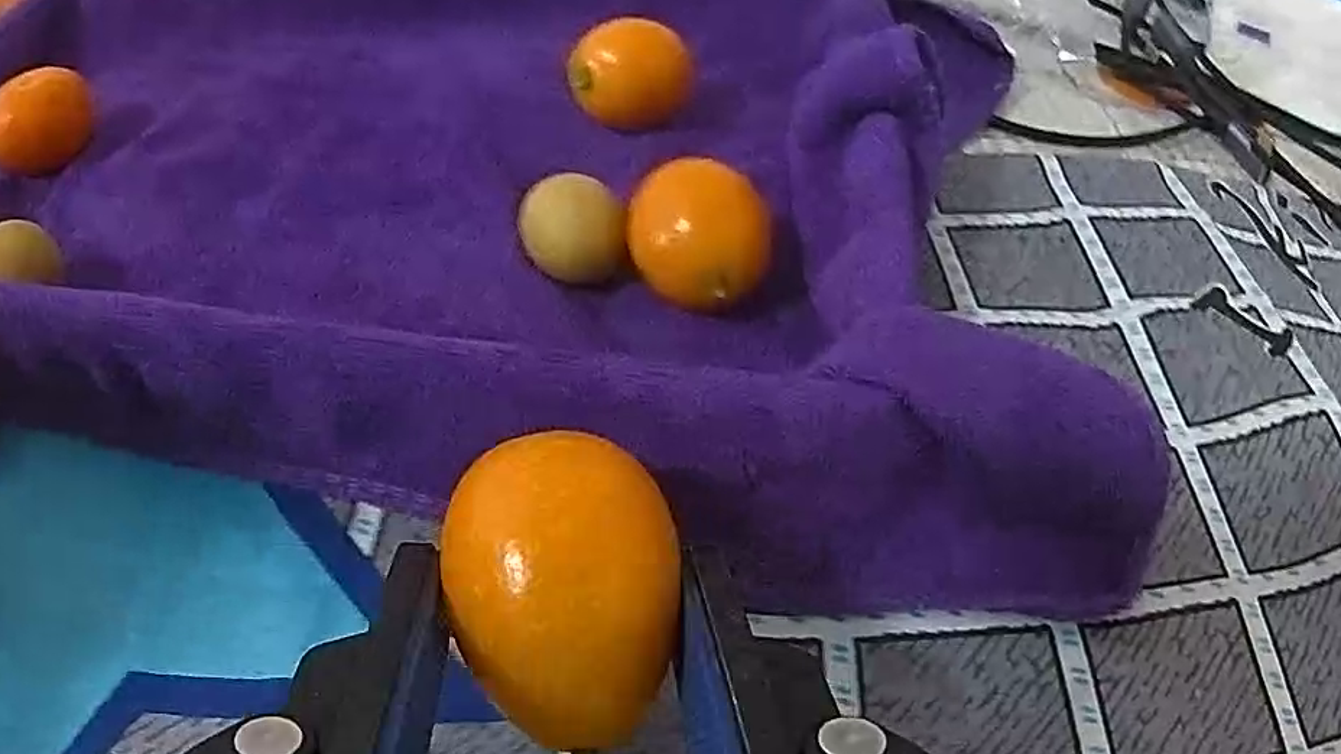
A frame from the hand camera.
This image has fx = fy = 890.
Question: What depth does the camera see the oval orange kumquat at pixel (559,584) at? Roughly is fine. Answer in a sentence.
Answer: From the look of it, the oval orange kumquat at pixel (559,584) is 10 centimeters from the camera.

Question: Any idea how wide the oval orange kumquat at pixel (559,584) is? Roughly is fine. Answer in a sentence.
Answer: Edge to edge, the oval orange kumquat at pixel (559,584) spans 3 centimeters.

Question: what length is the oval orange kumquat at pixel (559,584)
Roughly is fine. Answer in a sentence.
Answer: The estimated length of the oval orange kumquat at pixel (559,584) is 4 centimeters.

